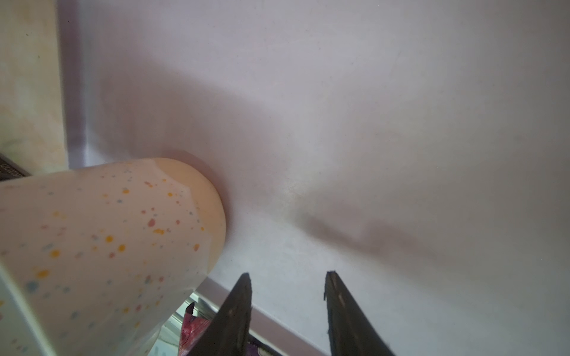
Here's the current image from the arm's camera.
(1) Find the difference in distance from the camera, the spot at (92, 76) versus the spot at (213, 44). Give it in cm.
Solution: Approx. 4 centimetres
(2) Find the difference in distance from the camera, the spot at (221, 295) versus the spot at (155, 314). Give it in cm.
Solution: Approx. 7 centimetres
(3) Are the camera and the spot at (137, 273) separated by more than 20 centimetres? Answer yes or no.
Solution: No
